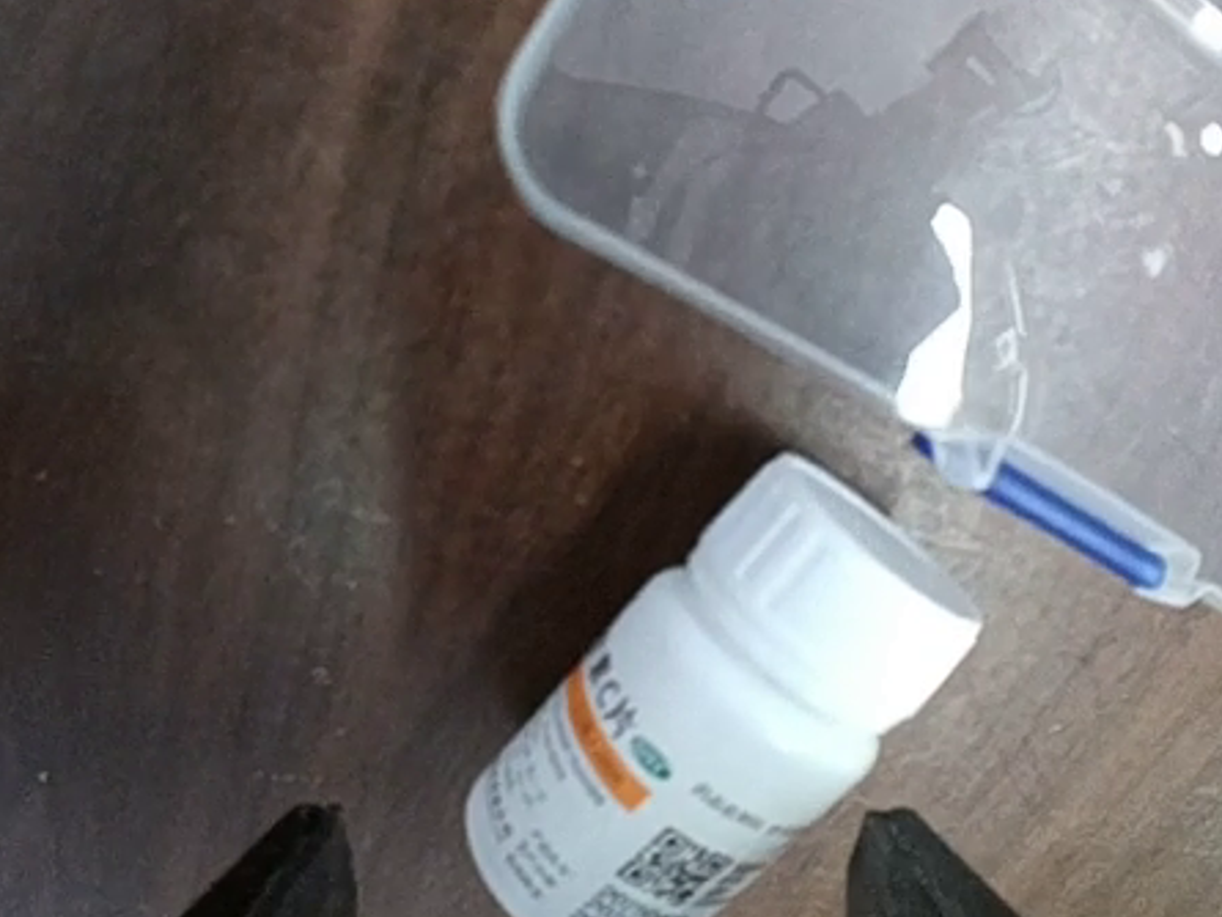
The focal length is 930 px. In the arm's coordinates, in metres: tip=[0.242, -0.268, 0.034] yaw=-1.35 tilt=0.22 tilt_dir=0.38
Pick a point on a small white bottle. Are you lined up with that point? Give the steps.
Small white bottle: at (720, 753)
Going straight down, the gripper lands at: (604, 861)
Gap right in the image ≈ 0.011 m
Gap up in the image ≈ 0.018 m
Image right, in the arm's axes = (cos(yaw), sin(yaw)) = (cos(-1.35), sin(-1.35)) = (0.219, -0.976)
Image up, in the arm's axes = (-sin(yaw), cos(yaw)) = (0.976, 0.219)
Move = gap right × image right + gap up × image up = 0.011 × (0.219, -0.976) + 0.018 × (0.976, 0.219) = (0.020, -0.007) m
Goal = tip + move = (0.242, -0.268) + (0.020, -0.007) = (0.262, -0.275) m
Length of the move = √(0.020² + (-0.007)²) = 0.021 m
Lined up (within 0.02 m)? 0.021 ≥ 0.02, so no
